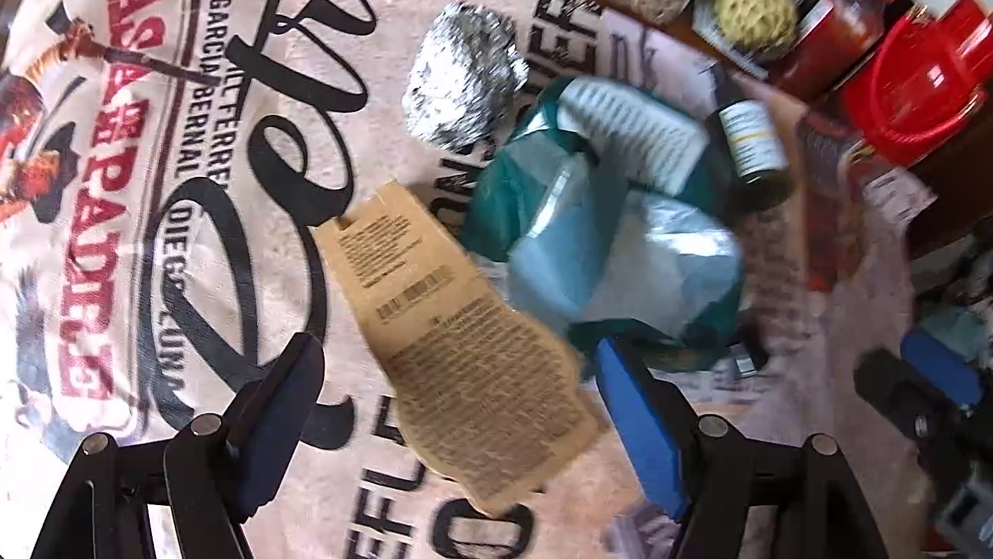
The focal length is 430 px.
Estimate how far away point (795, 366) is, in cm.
17.1
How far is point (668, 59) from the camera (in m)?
0.23
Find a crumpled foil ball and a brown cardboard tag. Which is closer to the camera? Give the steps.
Crumpled foil ball: pixel (461, 78), depth ≈ 14.3 cm
Brown cardboard tag: pixel (458, 337), depth ≈ 11.2 cm
Comparison: 11.2 < 14.3
Closer: brown cardboard tag
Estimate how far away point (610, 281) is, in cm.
11.8
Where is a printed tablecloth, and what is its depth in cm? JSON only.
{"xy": [181, 130], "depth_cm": 16.8}
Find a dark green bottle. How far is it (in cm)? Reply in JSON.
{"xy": [751, 137], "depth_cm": 17.4}
